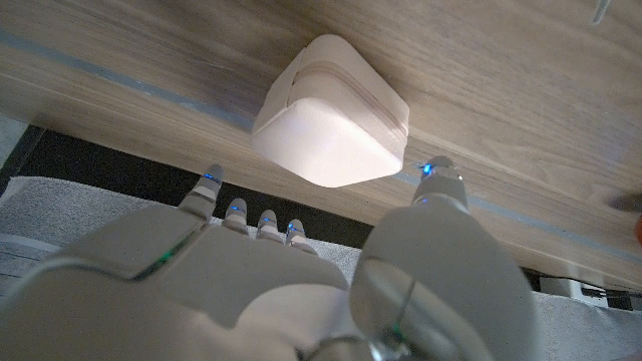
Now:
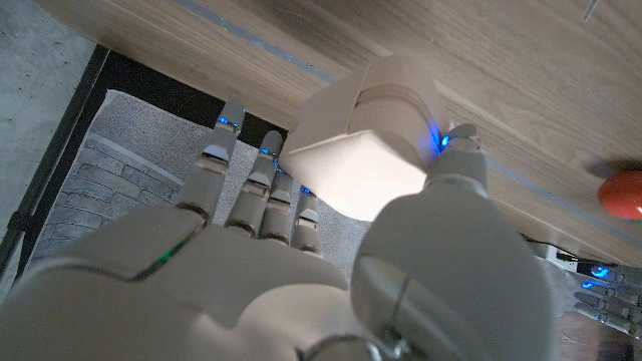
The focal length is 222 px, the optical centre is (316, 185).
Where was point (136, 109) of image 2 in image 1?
[63, 193]
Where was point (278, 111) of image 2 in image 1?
[239, 173]
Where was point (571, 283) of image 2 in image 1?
[607, 322]
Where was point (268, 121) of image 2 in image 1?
[232, 184]
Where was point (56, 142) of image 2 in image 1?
out of view
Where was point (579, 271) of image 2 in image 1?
[610, 305]
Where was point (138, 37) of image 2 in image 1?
[65, 113]
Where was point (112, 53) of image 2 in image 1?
[47, 132]
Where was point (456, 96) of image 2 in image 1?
[434, 139]
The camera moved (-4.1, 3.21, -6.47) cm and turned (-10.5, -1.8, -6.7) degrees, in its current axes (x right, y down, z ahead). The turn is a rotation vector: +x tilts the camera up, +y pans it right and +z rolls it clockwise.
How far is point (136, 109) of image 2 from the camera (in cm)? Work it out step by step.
Match in image 1: (63, 193)
Lens distortion: small
Corrected for the turn = (63, 193) rotated by (10.5, 1.8, 6.7) degrees = (76, 124)
Parallax in x = 76 - 136 = -60 px
Pixels from centre = 76 - 316 = -240 px
Depth = (focal length * move right - pixels from centre * move ahead) / parallax = (222 * (-4.1) - (-240) * (-6.47)) / (-60) = (-910.2 - 1552.8) / (-60) = -2463 / (-60) = 41.0 cm
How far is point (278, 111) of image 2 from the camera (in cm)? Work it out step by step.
Match in image 1: (239, 173)
Lens distortion: small
Corrected for the turn = (239, 173) rotated by (10.5, 1.8, 6.7) degrees = (249, 123)
Parallax in x = 249 - 278 = -29 px
Pixels from centre = 249 - 316 = -67 px
Depth = (focal length * move right - pixels from centre * move ahead) / parallax = (222 * (-4.1) - (-67) * (-6.47)) / (-29) = (-910.2 - 433.49) / (-29) = -1343.69 / (-29) = 46.3 cm
